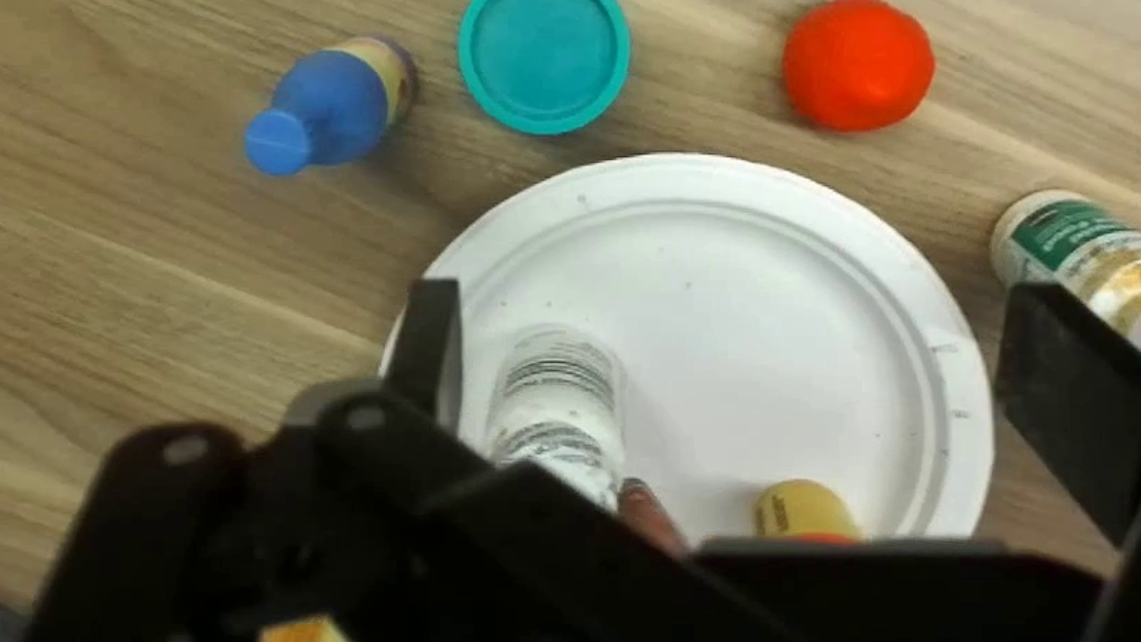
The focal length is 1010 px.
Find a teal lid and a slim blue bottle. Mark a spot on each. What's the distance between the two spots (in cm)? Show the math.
Teal lid: pixel (542, 28), depth ≈ 29.7 cm
Slim blue bottle: pixel (346, 90), depth ≈ 28.1 cm
Gap in the image plane ≈ 5.8 cm
Depth gap = 29.7 − 28.1 = 1.6 cm
Straight-line distance = √(gap in the image plane² + depth gap²) = √(5.8² + 1.6²) = 6.0 cm
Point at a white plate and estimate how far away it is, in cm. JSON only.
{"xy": [776, 314], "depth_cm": 36.6}
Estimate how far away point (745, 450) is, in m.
0.38
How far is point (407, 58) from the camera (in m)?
0.35
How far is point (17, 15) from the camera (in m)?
0.36
